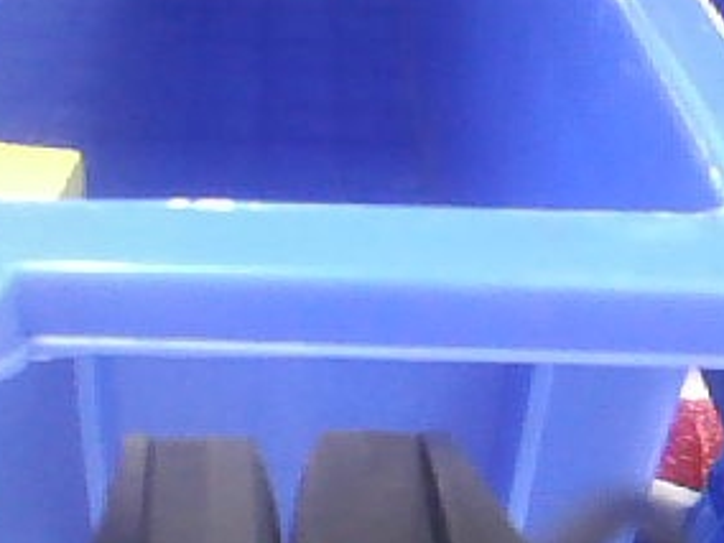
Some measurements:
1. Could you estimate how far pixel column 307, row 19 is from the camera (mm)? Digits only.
597
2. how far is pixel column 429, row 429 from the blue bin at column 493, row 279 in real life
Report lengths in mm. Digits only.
40
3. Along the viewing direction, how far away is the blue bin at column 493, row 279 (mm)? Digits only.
175
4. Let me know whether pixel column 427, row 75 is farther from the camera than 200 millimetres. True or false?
True
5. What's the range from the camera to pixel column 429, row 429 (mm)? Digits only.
206
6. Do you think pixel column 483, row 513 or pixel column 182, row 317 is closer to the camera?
pixel column 483, row 513
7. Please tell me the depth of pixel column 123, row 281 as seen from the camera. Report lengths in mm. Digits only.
168
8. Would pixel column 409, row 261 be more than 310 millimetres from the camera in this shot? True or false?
False
